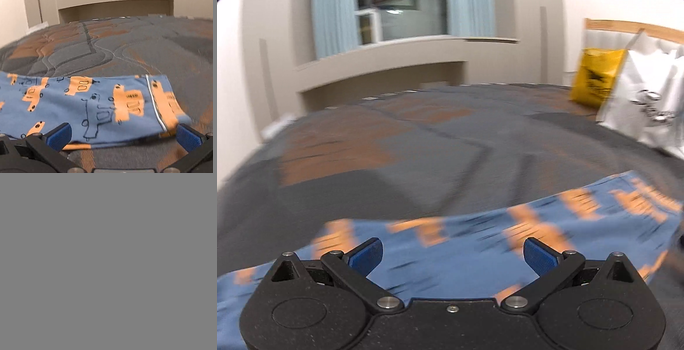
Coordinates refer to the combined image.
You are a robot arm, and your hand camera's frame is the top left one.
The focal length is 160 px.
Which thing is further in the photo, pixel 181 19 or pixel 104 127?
pixel 181 19

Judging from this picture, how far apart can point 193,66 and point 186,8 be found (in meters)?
1.482

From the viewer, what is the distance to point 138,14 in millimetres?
1937

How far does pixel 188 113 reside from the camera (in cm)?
21.9

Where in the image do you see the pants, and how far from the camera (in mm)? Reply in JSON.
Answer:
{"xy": [78, 106], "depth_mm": 240}

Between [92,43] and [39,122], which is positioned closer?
[39,122]

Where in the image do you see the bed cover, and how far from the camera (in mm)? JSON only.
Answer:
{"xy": [199, 73], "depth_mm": 316}

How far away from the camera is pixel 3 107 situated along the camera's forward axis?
0.268m

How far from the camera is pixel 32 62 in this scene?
550 mm

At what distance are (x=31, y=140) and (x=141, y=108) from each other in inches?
6.36

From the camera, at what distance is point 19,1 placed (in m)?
1.798

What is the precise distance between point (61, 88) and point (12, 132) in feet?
0.402

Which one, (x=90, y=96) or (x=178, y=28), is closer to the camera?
(x=90, y=96)

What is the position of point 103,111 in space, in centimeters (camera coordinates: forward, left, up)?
(22.1, 0.5, -3.4)

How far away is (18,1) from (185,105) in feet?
7.764

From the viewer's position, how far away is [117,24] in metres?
0.997

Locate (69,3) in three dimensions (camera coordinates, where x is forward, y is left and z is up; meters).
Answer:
(1.768, 0.470, 1.001)

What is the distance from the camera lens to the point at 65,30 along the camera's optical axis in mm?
1108

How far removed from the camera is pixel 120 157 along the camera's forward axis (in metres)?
0.172
